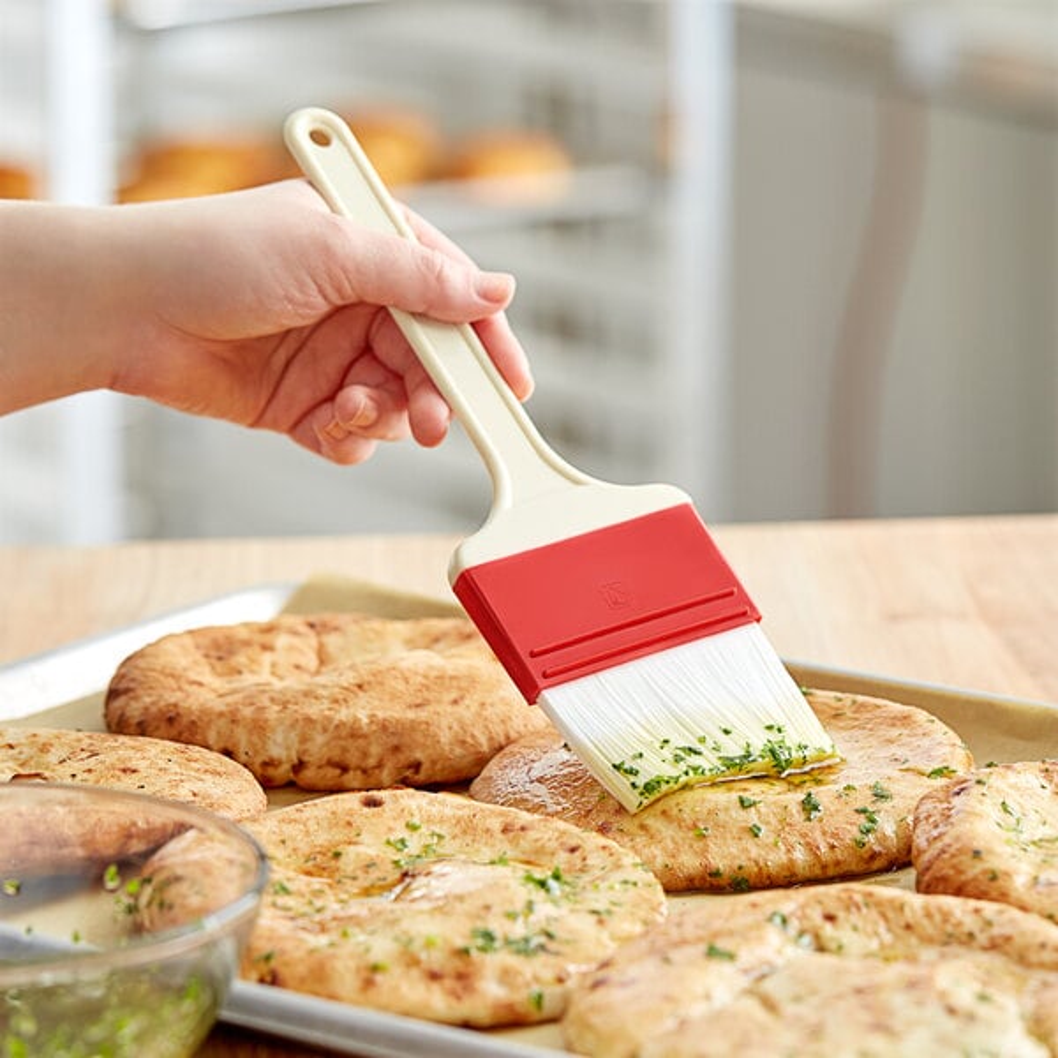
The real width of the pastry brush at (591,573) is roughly 2.8 in.
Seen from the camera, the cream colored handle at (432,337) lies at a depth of 35.1 in.
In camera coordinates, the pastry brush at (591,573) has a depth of 31.9 in.
